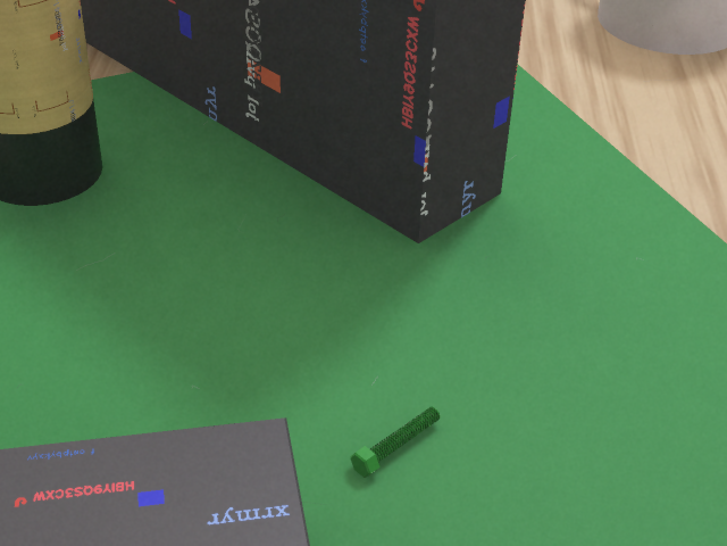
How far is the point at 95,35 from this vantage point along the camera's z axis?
651mm

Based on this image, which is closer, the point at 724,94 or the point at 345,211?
the point at 345,211

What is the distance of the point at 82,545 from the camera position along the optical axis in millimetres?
325

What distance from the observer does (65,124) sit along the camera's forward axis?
517 millimetres

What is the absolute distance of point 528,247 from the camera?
521 mm

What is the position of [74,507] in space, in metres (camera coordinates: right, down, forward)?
(-0.087, 0.070, 0.335)

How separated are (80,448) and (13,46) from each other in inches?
8.27

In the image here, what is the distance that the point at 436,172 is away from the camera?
50.2cm

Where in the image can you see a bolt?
(390,444)

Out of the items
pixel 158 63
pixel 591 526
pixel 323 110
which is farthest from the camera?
pixel 158 63

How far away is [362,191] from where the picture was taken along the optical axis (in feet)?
1.746

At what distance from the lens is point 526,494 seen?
1.335ft

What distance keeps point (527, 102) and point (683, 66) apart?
0.356 ft

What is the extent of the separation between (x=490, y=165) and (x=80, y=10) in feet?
0.660

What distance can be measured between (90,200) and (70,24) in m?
0.087

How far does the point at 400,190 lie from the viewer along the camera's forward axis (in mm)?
512

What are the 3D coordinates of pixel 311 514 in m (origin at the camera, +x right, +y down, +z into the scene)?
(-0.018, 0.085, 0.396)

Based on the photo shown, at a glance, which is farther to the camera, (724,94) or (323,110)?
(724,94)
